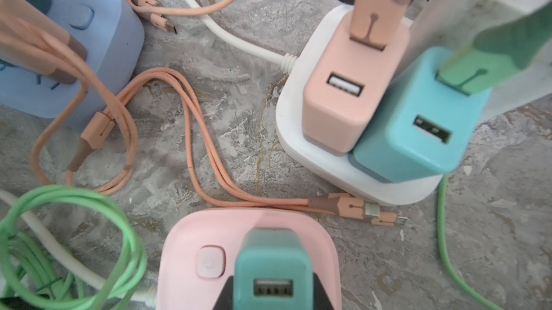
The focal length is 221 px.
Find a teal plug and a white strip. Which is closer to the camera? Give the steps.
Teal plug: pixel (272, 262), depth: about 6.9 cm
White strip: pixel (405, 192), depth: about 11.5 cm
Comparison: 6.9 < 11.5
Closer: teal plug
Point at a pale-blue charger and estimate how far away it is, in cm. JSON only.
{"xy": [416, 122], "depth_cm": 7.7}
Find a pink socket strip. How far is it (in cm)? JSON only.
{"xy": [183, 297], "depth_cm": 11.6}
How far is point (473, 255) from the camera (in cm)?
13.5
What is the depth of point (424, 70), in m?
0.08
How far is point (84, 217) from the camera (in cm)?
15.9
